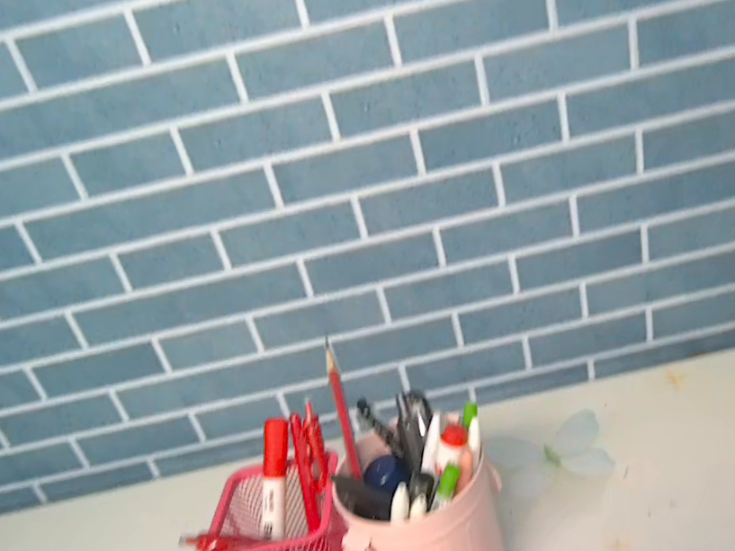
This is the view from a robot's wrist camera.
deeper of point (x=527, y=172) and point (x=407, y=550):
point (x=527, y=172)
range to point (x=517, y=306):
57.7 centimeters
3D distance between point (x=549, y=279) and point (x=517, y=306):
4.0 centimeters
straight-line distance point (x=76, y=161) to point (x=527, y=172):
38.3 centimeters
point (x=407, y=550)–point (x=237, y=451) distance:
36.9 centimeters
